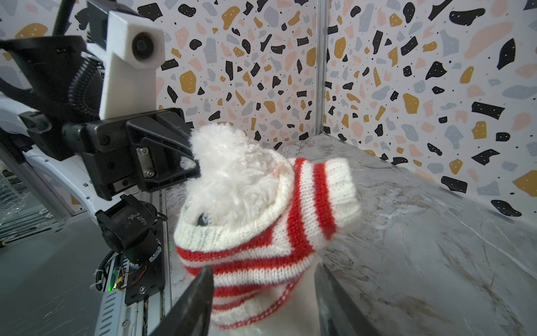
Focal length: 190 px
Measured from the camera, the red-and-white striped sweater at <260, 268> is 4.3 in away.
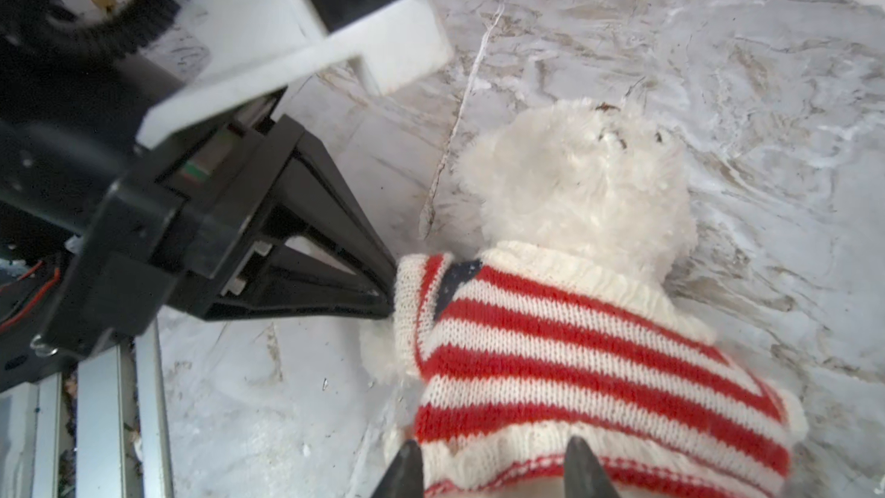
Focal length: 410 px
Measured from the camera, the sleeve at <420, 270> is 6.9 in away.
